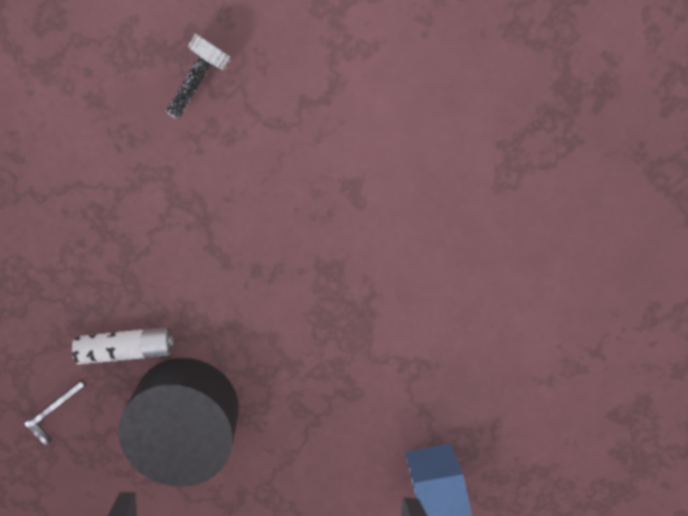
Ignoring sideways offset, the hex key near <51, 409> is ahead of the fingertips along the tool axis by 0.160 m.
Ignoring sideways offset, the battery near <123, 345> is ahead of the fingertips along the tool axis by 0.149 m.
Ignoring sideways offset, the cap near <179, 422> is ahead of the fingertips along the tool axis by 0.132 m.
Ignoring sideways offset, the bolt near <197, 73> is ahead of the fingertips along the tool axis by 0.150 m.
Ignoring sideways offset, the point at <235, 169> is ahead of the fingertips along the tool axis by 0.161 m.
